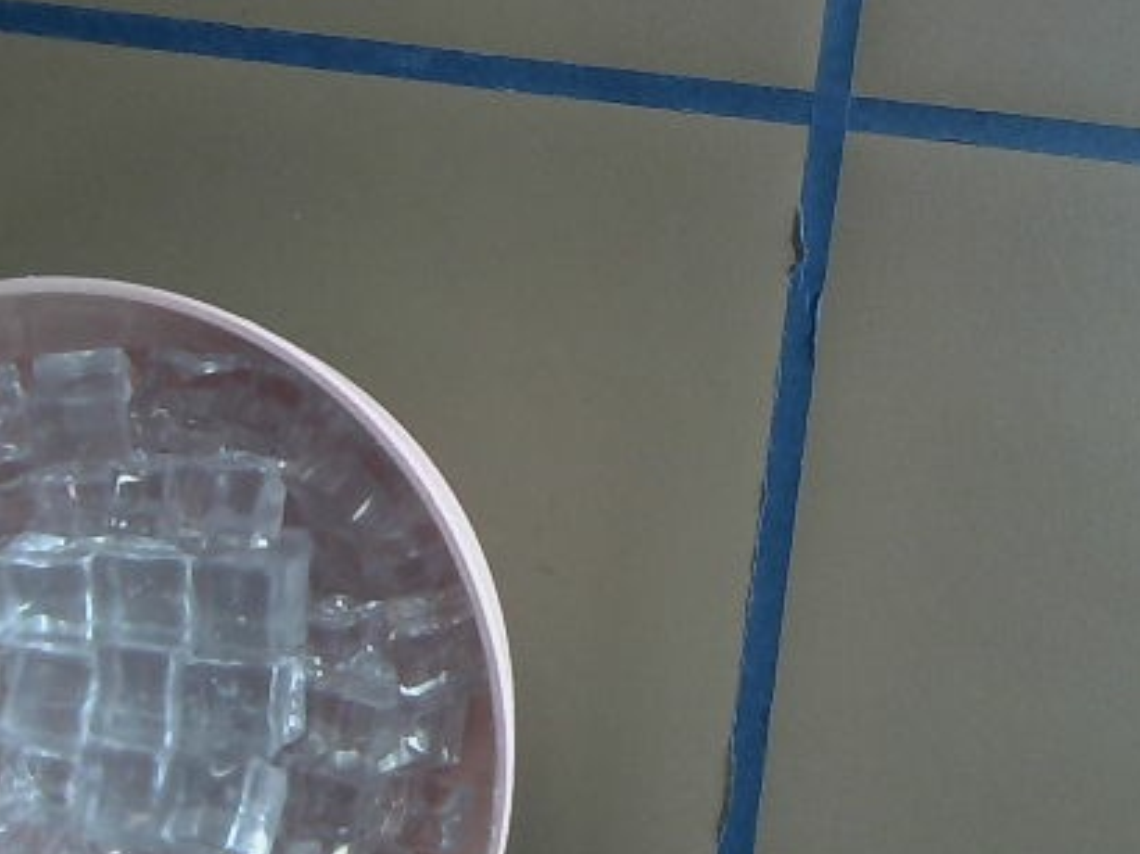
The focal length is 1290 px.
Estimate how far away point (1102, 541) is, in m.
0.36
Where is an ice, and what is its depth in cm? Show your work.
Pixel: (37, 577)
Endpoints: (37, 535), (37, 643)
Apparent size = 643 − 535 = 108 px
Real size ≈ 2.6 cm
Distance from the camera = focal length × real size ÷ apparent size = 1290 × 2.6 ÷ 108 = 31.1 cm
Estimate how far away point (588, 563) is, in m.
0.37
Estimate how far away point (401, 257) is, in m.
0.37
